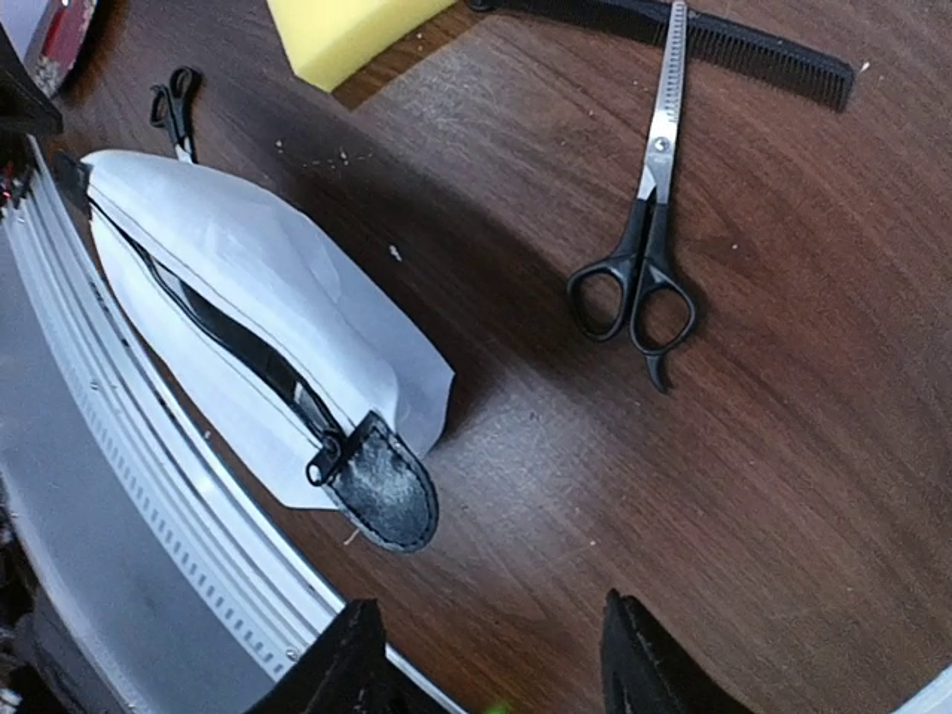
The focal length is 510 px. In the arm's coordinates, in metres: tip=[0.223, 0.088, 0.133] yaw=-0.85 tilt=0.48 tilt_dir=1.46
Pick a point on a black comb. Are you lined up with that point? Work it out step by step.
Black comb: pixel (743, 46)
Where the gripper would land: (588, 460)
Offset right in the picture: about 0.076 m
Offset up in the picture: about 0.176 m
Picture right, in the arm's axes = (cos(yaw), sin(yaw)) = (cos(-0.85), sin(-0.85)) = (0.660, -0.751)
Picture up, in the arm's axes = (-sin(yaw), cos(yaw)) = (0.751, 0.660)
Move = offset right * picture right + offset up * picture up = 0.076 * (0.660, -0.751) + 0.176 * (0.751, 0.660) = (0.182, 0.059) m
Target = tip + move = (0.223, 0.088) + (0.182, 0.059) = (0.405, 0.147) m
Length of the move = sqrt(0.182^2 + 0.059^2) = 0.191 m
Lined up (within 0.02 m)? 0.191 >= 0.02, so no
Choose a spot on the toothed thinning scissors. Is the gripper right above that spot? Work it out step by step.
Toothed thinning scissors: pixel (647, 223)
Where the gripper would land: (588, 460)
Offset right in the picture: about 0.027 m
Offset up in the picture: about 0.097 m
Picture right, in the arm's axes = (cos(yaw), sin(yaw)) = (cos(-0.85), sin(-0.85)) = (0.660, -0.751)
Picture up, in the arm's axes = (-sin(yaw), cos(yaw)) = (0.751, 0.660)
Move = offset right * picture right + offset up * picture up = 0.027 * (0.660, -0.751) + 0.097 * (0.751, 0.660) = (0.091, 0.044) m
Target = tip + move = (0.223, 0.088) + (0.091, 0.044) = (0.314, 0.132) m
Length of the move = sqrt(0.091^2 + 0.044^2) = 0.101 m
Lined up (within 0.02 m)? 0.101 >= 0.02, so no
